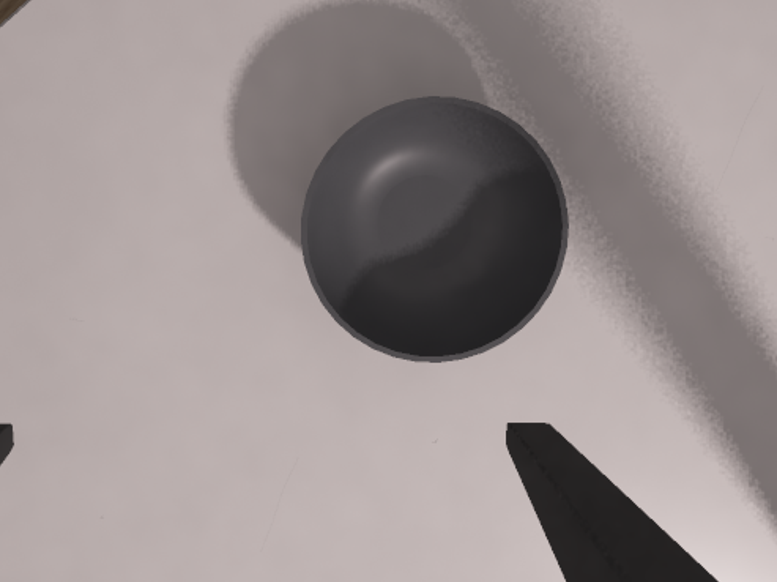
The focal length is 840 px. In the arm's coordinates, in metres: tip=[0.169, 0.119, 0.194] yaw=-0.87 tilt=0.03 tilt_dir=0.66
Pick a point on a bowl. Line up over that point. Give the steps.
Bowl: pixel (434, 229)
Where the gripper would land: (301, 228)
Error right in the picture: about 0.069 m
Error up in the picture: about -0.006 m
Picture right, in the arm's axes = (cos(yaw), sin(yaw)) = (cos(-0.87), sin(-0.87)) = (0.645, -0.764)
Picture up, in the arm's axes = (-sin(yaw), cos(yaw)) = (0.764, 0.645)
Move = error right * picture right + error up * picture up = 0.069 * (0.645, -0.764) + (-0.006) * (0.764, 0.645) = (0.040, -0.057) m
Target = tip + move = (0.169, 0.119) + (0.040, -0.057) = (0.209, 0.062) m
Length of the move = sqrt(0.040^2 + (-0.057)^2) = 0.070 m
Lined up to begin with (within 0.02 m)? 0.070 >= 0.02, so no
